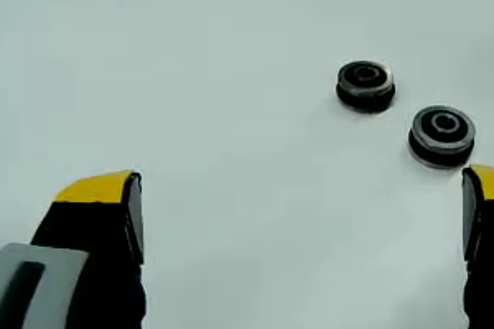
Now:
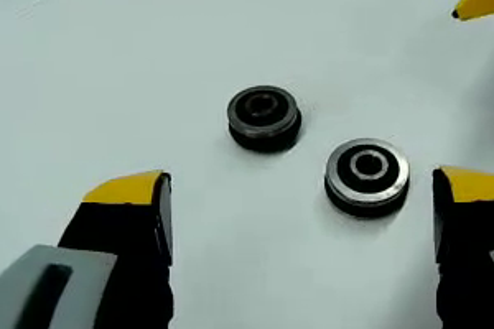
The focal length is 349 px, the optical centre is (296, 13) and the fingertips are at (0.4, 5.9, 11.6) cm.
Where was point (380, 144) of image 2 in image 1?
[454, 111]
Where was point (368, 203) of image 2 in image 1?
[444, 150]
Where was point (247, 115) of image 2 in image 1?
[355, 79]
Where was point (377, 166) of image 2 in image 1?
[452, 124]
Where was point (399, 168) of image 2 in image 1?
[467, 128]
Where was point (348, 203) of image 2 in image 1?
[428, 150]
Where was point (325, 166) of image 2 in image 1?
[411, 122]
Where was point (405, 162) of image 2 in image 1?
[472, 125]
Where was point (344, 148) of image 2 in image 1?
[427, 110]
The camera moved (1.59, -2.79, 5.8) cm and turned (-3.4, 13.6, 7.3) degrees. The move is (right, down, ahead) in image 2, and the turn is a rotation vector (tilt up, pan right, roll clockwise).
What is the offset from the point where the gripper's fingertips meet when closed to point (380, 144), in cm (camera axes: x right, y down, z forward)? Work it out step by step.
In image 1: (454, 111)
Lens distortion: large, but it has little effect on this depth
Without the rotation = (454, 111) rotated by (3.4, -13.6, -7.3) degrees = (370, 69)
Disparity in y = 69 − 144 = -75 px
Pixels from centre = 69 − 13 = 56 px
Depth = (focal length × move down − pixels from centre × move ahead) ÷ disparity = (349 × (-2.79) − 56 × 5.8) ÷ (-75) = (-973.71 − 324.8) ÷ (-75) = -1298.51 ÷ (-75) = 17.3 cm
Right of the camera ≈ 4.5 cm
Down from the camera ≈ 7.0 cm
From the fingertips = (right, down, depth) − fingertips = (4.5, 7.0, 17.3) − (0.4, 5.9, 11.6) = (4.1, 1.1, 5.7) cm
Between the fingers? no
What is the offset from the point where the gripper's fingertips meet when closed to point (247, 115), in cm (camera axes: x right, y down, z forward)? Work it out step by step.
In image 1: (355, 79)
Lens distortion: small
Without the rotation = (355, 79) rotated by (3.4, -13.6, -7.3) degrees = (278, 54)
Disparity in y = 54 − 115 = -61 px
Pixels from centre = 54 − 13 = 41 px
Depth = (focal length × move down − pixels from centre × move ahead) ÷ disparity = (349 × (-2.79) − 41 × 5.8) ÷ (-61) = (-973.71 − 237.8) ÷ (-61) = -1211.51 ÷ (-61) = 19.9 cm
Right of the camera ≈ -2.9 cm
Down from the camera ≈ 6.0 cm
From the fingertips = (right, down, depth) − fingertips = (-2.9, 6.0, 19.9) − (0.4, 5.9, 11.6) = (-3.3, 0.1, 8.3) cm
Between the fingers? no
